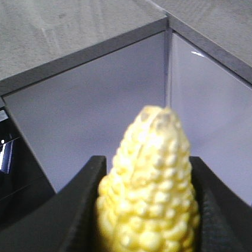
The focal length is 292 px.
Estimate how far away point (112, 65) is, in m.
0.826
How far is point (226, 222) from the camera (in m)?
0.073
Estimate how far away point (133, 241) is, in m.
0.082
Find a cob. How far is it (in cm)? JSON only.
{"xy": [150, 199], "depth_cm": 8.2}
